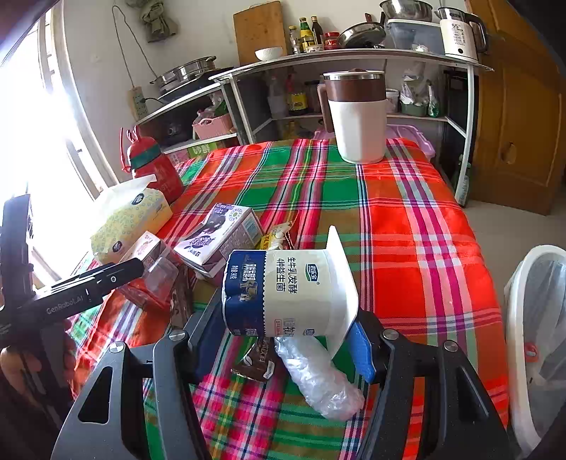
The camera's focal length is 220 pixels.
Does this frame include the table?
yes
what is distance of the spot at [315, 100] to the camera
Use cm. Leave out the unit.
97.8
